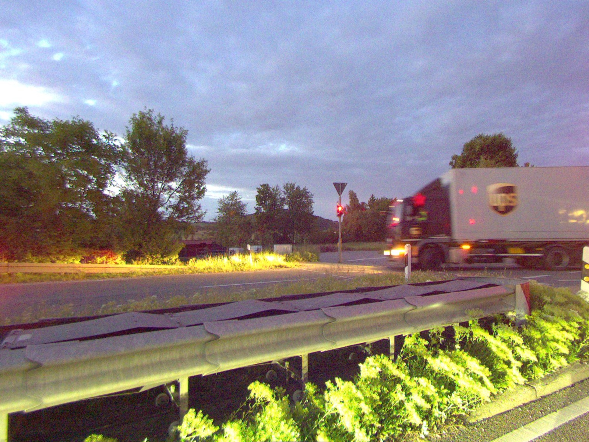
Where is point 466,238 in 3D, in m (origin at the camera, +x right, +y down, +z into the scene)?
(6.89, 0.68, 14.55)

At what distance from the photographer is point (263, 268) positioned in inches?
618

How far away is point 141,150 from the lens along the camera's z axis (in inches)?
638

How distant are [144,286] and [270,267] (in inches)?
264

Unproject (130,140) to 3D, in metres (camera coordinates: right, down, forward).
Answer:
(-7.22, -3.39, 16.01)

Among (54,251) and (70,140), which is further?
(54,251)

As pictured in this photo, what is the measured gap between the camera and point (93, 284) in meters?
11.2

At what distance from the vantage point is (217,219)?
231 feet

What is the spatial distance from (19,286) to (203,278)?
209 inches

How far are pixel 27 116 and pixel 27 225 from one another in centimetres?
423

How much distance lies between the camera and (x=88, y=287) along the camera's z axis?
1036 centimetres

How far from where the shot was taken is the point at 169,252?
56.6 feet

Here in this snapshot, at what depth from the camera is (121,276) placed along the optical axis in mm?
12946

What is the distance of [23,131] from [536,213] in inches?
793

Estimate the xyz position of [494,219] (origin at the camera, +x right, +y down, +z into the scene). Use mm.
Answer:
(7988, -59, 14494)

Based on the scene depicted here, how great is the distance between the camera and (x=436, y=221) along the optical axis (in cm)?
1479

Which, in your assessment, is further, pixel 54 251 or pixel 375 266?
pixel 375 266

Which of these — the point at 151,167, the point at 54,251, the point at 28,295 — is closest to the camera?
the point at 28,295

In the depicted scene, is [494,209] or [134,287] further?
[494,209]

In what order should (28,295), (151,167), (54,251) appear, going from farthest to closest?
(151,167)
(54,251)
(28,295)

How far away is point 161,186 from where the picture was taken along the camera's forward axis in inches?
675

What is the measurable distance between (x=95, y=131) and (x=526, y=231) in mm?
17292

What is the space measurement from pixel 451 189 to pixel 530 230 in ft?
10.8
